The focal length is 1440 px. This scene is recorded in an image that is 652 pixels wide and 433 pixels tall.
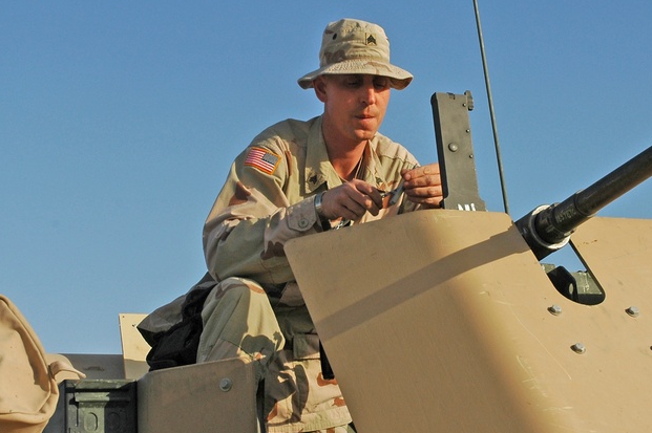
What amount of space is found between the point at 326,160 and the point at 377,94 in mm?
341

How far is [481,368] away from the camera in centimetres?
382

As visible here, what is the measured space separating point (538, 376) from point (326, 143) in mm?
2160

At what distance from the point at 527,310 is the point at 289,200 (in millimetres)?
1812

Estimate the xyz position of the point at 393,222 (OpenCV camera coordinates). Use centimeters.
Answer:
(20, 2, 420)

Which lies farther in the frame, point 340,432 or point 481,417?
point 340,432

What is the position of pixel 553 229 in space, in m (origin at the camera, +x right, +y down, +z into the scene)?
(0.67, 0.04, 4.20)

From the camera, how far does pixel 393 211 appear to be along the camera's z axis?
205 inches

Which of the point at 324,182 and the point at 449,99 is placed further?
the point at 324,182

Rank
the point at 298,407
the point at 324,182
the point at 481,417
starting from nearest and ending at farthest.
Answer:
the point at 481,417, the point at 298,407, the point at 324,182

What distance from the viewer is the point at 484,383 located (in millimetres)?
3786

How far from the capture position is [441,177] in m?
4.36

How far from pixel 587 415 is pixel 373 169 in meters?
2.25

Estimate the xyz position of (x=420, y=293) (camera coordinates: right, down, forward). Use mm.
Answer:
(264, 214, 4021)

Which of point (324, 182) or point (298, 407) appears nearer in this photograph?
point (298, 407)

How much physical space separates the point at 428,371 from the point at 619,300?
71 centimetres

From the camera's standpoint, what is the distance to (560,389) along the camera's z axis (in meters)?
3.79

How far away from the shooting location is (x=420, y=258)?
13.4 ft

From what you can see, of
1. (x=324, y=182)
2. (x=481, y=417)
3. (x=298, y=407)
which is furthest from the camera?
(x=324, y=182)

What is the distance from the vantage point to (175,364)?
528 centimetres

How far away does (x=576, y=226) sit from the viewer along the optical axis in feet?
13.9

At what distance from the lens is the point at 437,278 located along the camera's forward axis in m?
4.05

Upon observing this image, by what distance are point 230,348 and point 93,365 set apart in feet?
5.12
